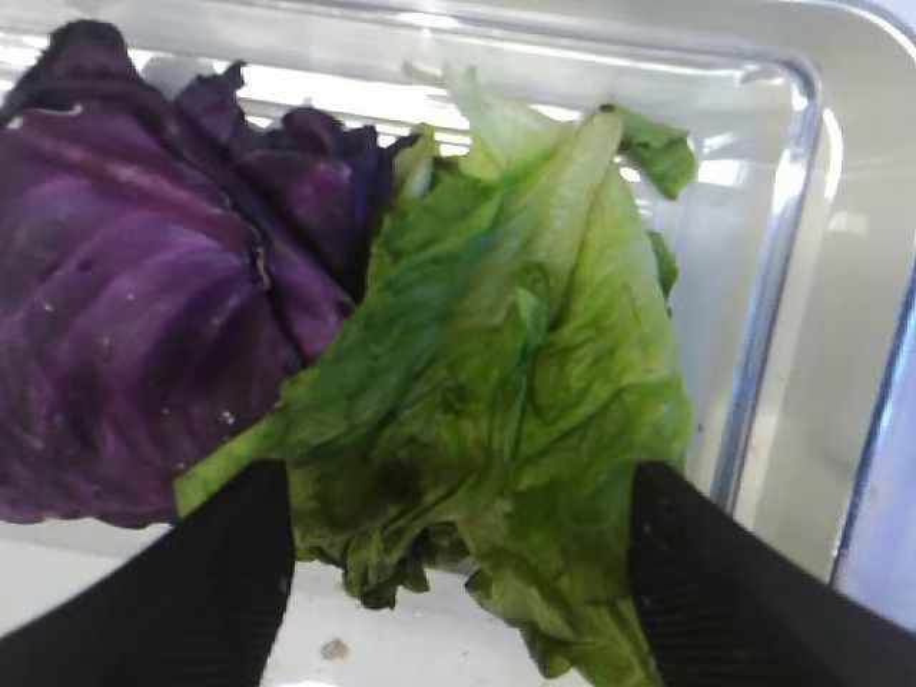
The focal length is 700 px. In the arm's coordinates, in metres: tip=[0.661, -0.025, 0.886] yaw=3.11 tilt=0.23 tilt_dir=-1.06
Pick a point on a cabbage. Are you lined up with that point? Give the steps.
Cabbage: pixel (173, 285)
Where the gripper would land: (472, 467)
Gap right in the picture ≈ -0.058 m
Gap up in the picture ≈ 0.036 m
Picture right, in the arm's axes = (cos(yaw), sin(yaw)) = (cos(3.11), sin(3.11)) = (-1.000, 0.032)
Picture up, in the arm's axes = (-sin(yaw), cos(yaw)) = (-0.032, -1.000)
Move = gap right × picture right + gap up × picture up = -0.058 × (-1.000, 0.032) + 0.036 × (-0.032, -1.000) = (0.057, -0.038) m
Target = tip + move = (0.661, -0.025) + (0.057, -0.038) = (0.718, -0.063) m
Length of the move = √(0.057² + (-0.038)²) = 0.069 m
Lined up (within 0.02 m)? 0.069 ≥ 0.02, so no
